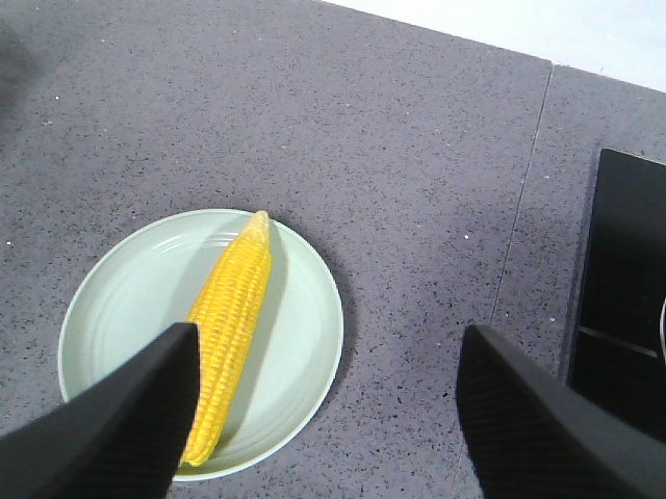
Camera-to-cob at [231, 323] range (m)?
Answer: about 0.340 metres
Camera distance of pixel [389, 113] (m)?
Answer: about 0.507 metres
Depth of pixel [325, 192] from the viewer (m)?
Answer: about 0.456 metres
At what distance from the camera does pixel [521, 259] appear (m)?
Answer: about 0.428 metres
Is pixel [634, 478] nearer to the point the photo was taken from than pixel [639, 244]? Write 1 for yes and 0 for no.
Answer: 1
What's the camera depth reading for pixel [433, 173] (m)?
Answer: about 0.472 metres
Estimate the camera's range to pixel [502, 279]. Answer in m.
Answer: about 0.418 metres
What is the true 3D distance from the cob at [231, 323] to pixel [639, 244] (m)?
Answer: about 0.342 metres
